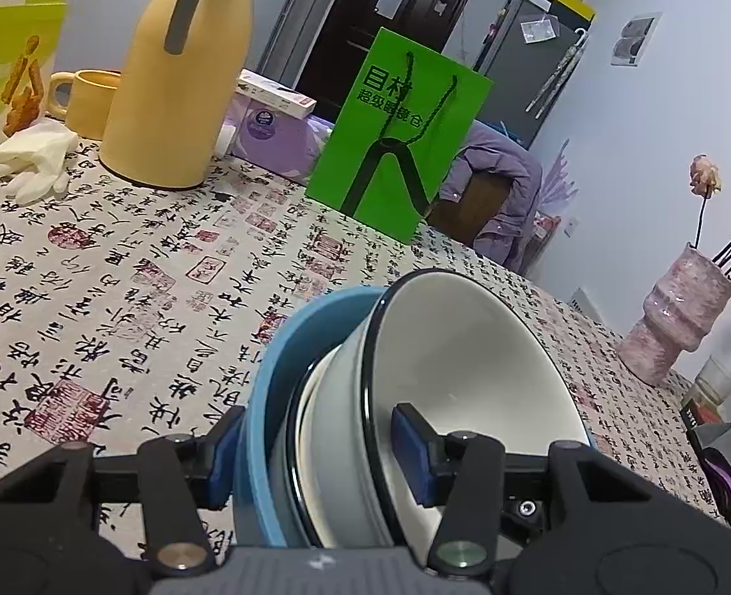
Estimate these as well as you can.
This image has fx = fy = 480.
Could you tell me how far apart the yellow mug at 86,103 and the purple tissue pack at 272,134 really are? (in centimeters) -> 27.5 centimeters.
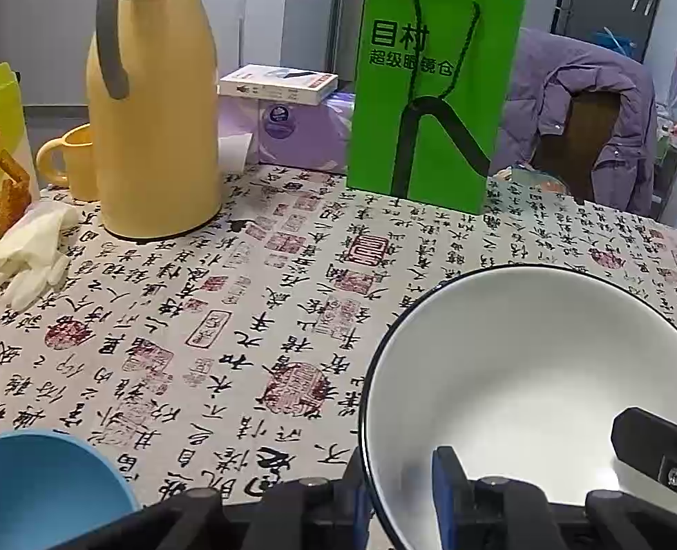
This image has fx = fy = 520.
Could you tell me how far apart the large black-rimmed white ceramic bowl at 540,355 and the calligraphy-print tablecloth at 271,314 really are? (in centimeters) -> 29.6 centimeters.
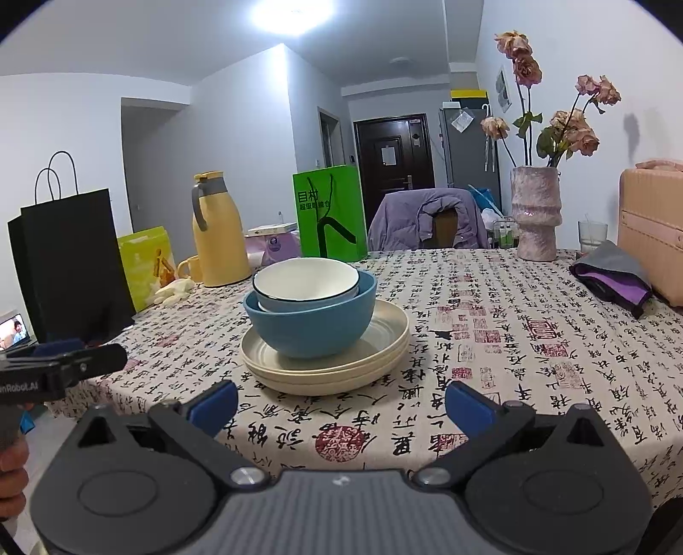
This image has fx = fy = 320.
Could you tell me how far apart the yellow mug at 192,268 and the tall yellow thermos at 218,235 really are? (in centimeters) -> 20.5 centimeters.
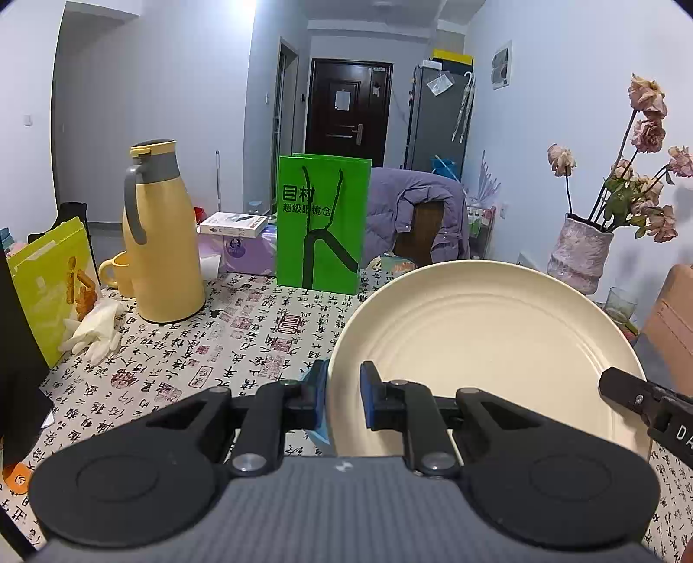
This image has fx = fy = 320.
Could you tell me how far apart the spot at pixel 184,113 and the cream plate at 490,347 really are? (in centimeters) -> 314.8 centimeters.
